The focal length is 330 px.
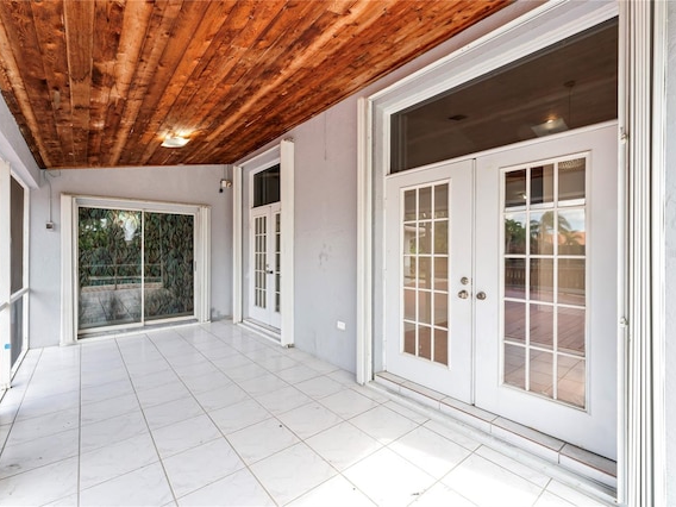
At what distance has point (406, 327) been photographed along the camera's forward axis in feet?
10.4

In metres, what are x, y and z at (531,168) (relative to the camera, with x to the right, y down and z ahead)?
(1.33, -0.59, 2.32)

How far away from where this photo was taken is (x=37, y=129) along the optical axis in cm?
312

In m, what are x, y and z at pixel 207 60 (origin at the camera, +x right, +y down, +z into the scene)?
(-0.94, -1.39, 2.36)

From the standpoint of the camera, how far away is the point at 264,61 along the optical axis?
2498 millimetres

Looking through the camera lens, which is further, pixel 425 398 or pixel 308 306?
pixel 308 306

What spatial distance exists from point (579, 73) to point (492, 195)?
88 centimetres

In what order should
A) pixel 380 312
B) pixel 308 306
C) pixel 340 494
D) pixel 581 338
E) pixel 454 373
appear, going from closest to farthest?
pixel 340 494
pixel 581 338
pixel 454 373
pixel 380 312
pixel 308 306

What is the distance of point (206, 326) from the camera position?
556 cm

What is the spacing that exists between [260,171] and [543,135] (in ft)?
14.3

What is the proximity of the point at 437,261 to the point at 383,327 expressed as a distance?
90 centimetres

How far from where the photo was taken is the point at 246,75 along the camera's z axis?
8.79 ft

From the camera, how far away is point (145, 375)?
11.3 feet

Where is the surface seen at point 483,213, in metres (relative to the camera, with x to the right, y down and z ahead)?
(1.11, -0.31, 2.56)

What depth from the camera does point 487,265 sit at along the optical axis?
8.32 feet

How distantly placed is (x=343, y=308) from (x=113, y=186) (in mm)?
4095

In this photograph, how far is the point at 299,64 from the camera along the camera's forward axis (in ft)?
8.62

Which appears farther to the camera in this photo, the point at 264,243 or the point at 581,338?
the point at 264,243

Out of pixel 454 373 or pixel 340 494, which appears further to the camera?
pixel 454 373

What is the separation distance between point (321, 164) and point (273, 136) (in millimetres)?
1160

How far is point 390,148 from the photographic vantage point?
3.30 m

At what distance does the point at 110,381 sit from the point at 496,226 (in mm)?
3882

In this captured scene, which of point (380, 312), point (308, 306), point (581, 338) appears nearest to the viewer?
point (581, 338)
